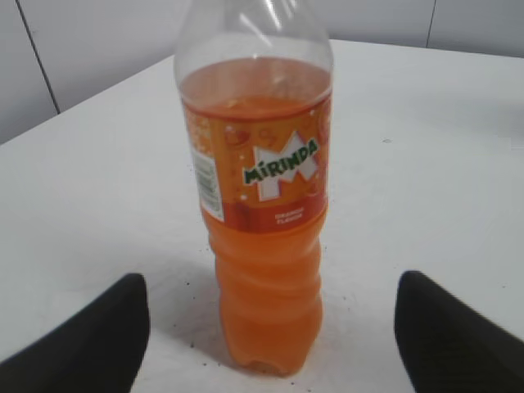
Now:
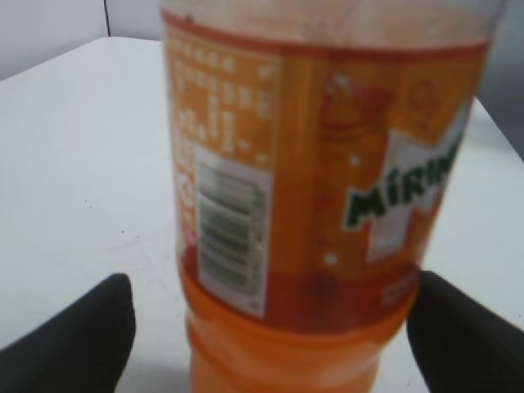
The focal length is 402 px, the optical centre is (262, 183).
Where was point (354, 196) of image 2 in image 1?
[245, 171]
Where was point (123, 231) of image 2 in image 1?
hidden
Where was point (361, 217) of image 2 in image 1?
[251, 180]
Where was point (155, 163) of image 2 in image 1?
hidden
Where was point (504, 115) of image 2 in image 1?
out of view
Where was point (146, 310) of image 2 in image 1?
hidden
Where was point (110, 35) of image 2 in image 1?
[229, 27]
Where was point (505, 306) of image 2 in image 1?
[488, 279]
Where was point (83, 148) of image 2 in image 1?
hidden
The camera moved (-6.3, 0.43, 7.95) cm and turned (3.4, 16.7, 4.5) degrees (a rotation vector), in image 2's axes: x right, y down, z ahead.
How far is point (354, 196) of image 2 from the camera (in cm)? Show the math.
Same point in image 1: (245, 171)
Lens distortion: small
Corrected for the turn = (245, 171) rotated by (-3.4, -16.7, -4.5) degrees = (123, 201)
Disparity in x = 123 - 354 = -231 px
Pixels from centre = 123 - 262 = -139 px
Depth = (focal length * move right - pixels from centre * move ahead) / disparity = (402 * (-6.3) - (-139) * 7.95) / (-231) = (-2532.6 - (-1105.05)) / (-231) = -1427.55 / (-231) = 6.2 cm
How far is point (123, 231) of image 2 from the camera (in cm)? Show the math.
Same point in image 1: hidden, so can't triangulate
Estimated depth: about 27.2 cm
